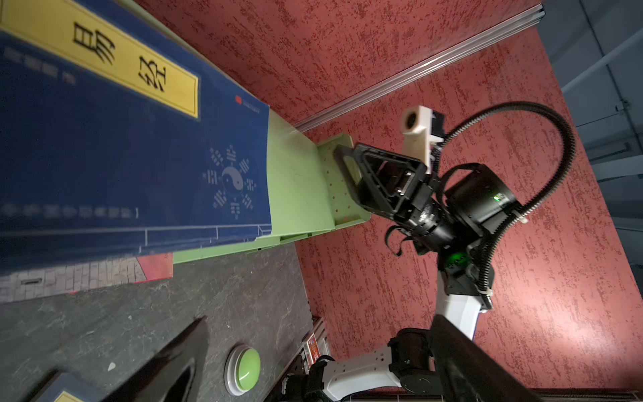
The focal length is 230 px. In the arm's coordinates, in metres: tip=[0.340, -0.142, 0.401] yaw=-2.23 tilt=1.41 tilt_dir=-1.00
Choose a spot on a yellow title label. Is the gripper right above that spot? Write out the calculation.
Yellow title label: pixel (59, 25)
Going straight down, the gripper lands at: (171, 348)
Offset right in the image: about -0.123 m
Offset up in the image: about 0.103 m
Image right, in the arm's axes = (cos(yaw), sin(yaw)) = (cos(-2.23), sin(-2.23)) = (-0.612, -0.790)
Image up, in the arm's axes = (-sin(yaw), cos(yaw)) = (0.790, -0.612)
Move = offset right * image right + offset up * image up = -0.123 * (-0.612, -0.790) + 0.103 * (0.790, -0.612) = (0.157, 0.034) m
New position = tip + move = (0.340, -0.142) + (0.157, 0.034) = (0.497, -0.108) m
Distance to move = sqrt(0.157^2 + 0.034^2) = 0.161 m
Lined up (within 0.02 m)? 0.161 >= 0.02, so no
